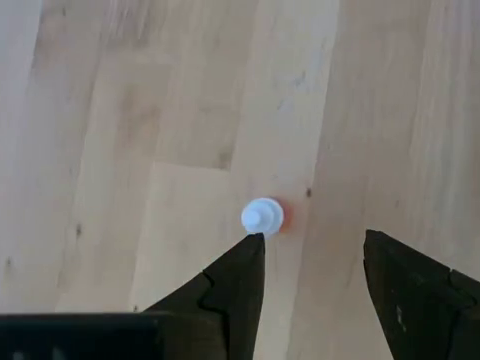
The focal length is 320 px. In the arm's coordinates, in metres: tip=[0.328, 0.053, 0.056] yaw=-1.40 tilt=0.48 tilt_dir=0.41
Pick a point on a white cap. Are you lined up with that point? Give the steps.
White cap: at (263, 216)
Spot straight below the gripper: (316, 232)
Gap right in the picture ≈ -0.026 m
Gap up in the picture ≈ 0.009 m
Picture right, in the arm's axes = (cos(yaw), sin(yaw)) = (cos(-1.40), sin(-1.40)) = (0.170, -0.985)
Picture up, in the arm's axes = (-sin(yaw), cos(yaw)) = (0.985, 0.170)
Move = gap right × picture right + gap up × picture up = -0.026 × (0.170, -0.985) + 0.009 × (0.985, 0.170) = (0.004, 0.027) m
New position = tip + move = (0.328, 0.053) + (0.004, 0.027) = (0.332, 0.080) m
Length of the move = √(0.004² + 0.027²) = 0.027 m
Lined up (within 0.02 m)? 0.027 ≥ 0.02, so no
